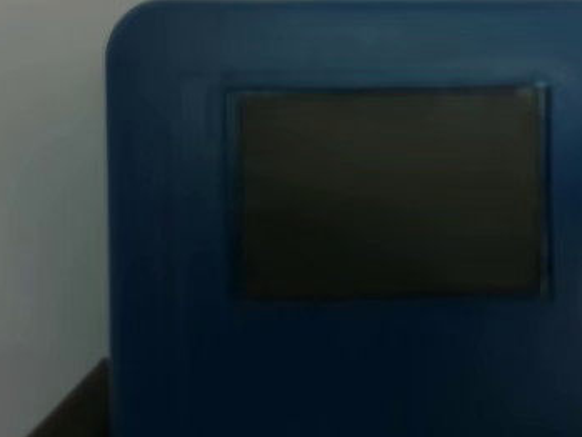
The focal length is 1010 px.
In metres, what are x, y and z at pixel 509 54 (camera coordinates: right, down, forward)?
(0.021, -0.016, 0.098)

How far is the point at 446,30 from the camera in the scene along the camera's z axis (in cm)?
9.9

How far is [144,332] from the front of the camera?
98 millimetres

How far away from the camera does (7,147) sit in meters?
0.152

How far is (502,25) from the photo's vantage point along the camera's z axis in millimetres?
98

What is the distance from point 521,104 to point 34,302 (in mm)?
84

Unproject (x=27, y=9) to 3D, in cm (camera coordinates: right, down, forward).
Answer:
(-3.8, -3.1, 15.1)

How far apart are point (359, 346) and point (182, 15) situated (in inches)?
1.41

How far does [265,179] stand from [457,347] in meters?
0.025

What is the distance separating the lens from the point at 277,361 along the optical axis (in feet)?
0.321

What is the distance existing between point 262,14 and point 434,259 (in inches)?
1.15

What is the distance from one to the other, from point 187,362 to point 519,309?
0.032 metres

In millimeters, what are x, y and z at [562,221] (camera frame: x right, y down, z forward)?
(26, 0, 97)

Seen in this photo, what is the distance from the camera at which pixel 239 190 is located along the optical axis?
0.097m

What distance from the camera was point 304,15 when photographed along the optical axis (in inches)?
3.93

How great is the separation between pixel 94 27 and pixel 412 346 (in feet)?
0.255

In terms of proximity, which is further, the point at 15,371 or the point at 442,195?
the point at 15,371

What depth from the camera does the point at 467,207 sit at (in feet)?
0.315

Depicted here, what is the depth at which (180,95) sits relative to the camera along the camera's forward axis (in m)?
0.097

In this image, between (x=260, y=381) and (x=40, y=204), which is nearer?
(x=260, y=381)
